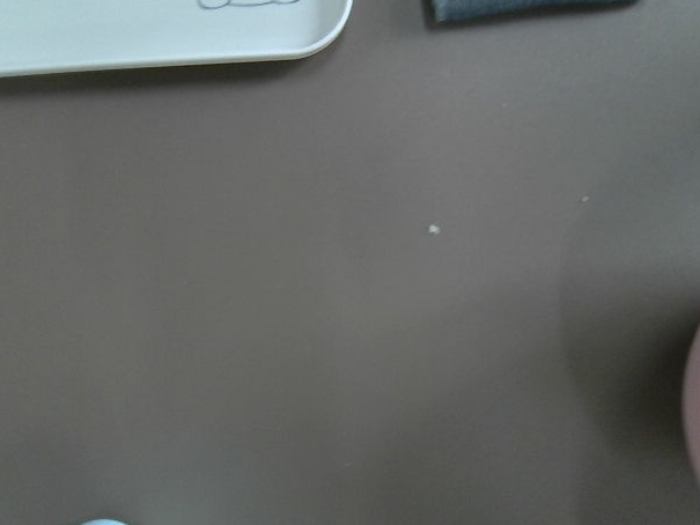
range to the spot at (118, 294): 11.9 in
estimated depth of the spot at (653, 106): 11.6 in
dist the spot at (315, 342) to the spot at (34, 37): 9.5 in
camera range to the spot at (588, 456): 11.4 in
